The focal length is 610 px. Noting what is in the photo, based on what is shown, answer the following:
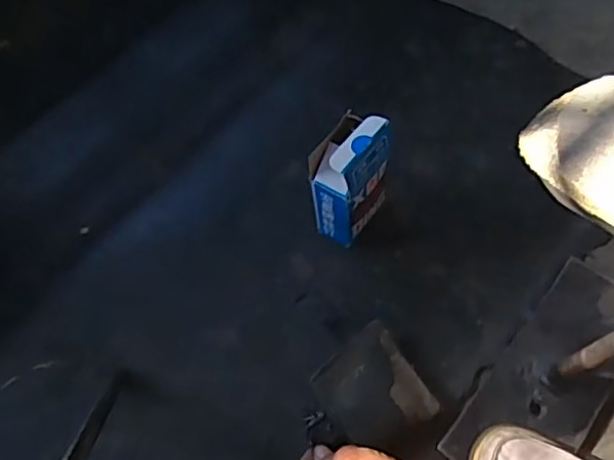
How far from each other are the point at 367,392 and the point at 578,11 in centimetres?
59.3

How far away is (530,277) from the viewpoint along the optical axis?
64.9cm

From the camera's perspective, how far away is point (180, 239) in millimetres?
698

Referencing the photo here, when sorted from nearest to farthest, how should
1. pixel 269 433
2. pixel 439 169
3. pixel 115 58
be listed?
pixel 269 433 < pixel 439 169 < pixel 115 58

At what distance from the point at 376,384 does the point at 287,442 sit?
104 mm

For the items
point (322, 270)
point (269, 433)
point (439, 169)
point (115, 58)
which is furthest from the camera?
point (115, 58)

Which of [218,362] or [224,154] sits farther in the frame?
[224,154]

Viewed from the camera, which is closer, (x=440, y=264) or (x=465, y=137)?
(x=440, y=264)

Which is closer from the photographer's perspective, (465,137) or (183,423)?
(183,423)

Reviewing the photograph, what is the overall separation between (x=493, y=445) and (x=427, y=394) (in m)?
0.076

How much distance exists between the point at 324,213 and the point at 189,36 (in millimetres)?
377

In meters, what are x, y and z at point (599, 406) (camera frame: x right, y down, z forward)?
(0.280, 0.169, 0.583)

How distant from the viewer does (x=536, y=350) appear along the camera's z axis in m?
0.613

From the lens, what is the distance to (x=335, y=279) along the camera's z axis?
0.660 m

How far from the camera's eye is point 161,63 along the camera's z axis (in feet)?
2.729

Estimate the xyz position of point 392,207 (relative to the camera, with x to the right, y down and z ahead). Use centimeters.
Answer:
(9.8, -2.6, 69.4)

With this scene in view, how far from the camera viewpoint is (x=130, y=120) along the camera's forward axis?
0.791m

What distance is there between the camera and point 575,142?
301mm

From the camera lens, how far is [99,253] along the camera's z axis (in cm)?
69.5

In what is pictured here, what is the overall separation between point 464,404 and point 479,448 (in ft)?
0.194

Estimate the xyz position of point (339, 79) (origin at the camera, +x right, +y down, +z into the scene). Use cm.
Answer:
(4.1, -19.4, 78.1)

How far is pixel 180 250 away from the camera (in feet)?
2.265

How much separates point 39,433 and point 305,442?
26.6 centimetres
